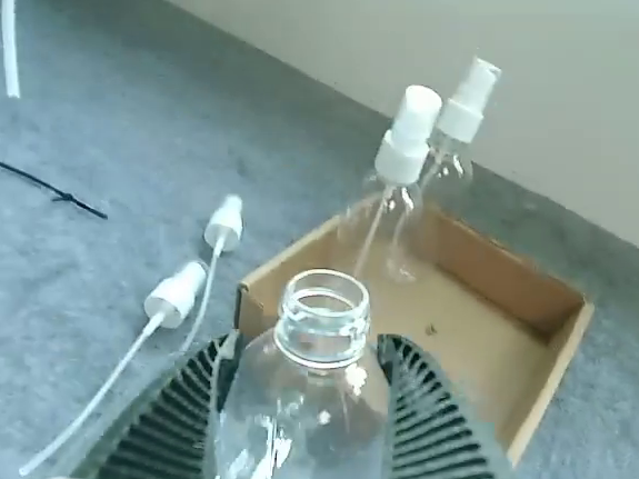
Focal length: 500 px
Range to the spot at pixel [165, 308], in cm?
~27.2 cm
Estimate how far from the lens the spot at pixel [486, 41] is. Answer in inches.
~17.0 in
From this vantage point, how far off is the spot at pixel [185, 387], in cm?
~9.9 cm
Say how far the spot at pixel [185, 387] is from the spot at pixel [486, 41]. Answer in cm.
~42.4 cm
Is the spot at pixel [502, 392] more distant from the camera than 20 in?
no
